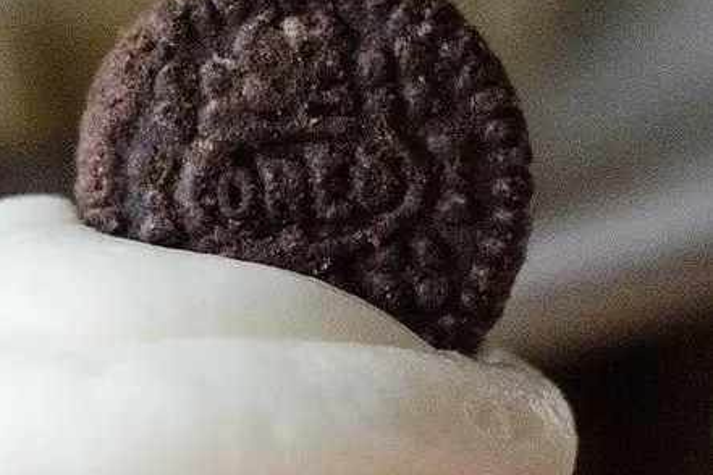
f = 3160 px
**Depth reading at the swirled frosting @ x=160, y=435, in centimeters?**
17.2 centimetres

